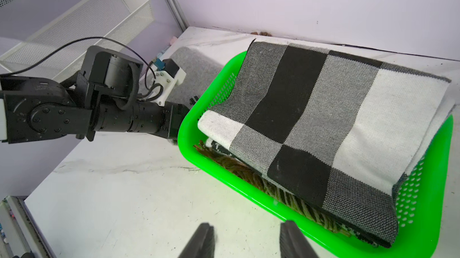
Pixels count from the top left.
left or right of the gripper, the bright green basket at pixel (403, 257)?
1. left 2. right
2.
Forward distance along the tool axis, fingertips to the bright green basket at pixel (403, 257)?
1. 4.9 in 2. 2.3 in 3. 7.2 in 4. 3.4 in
2.
